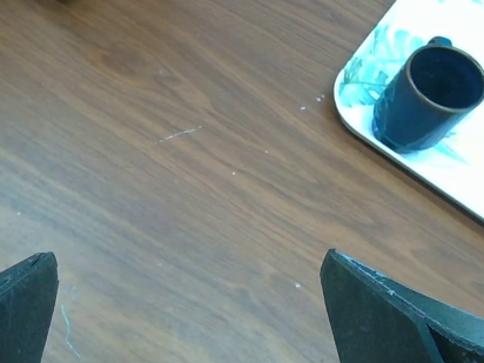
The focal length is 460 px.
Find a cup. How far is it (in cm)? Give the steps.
Position in the image: (439, 85)
Edge pixels: (398, 72), (452, 126)
Size in pixels = √((452 - 398)² + (126 - 72)²) = 76 px
True size ≈ 6.0 cm
Distance from the camera = focal length · true size / size in pixels = 460 · 6.0 / 76 = 36.3 cm
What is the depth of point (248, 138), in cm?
40.8
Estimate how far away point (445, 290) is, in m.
0.38
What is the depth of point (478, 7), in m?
0.50
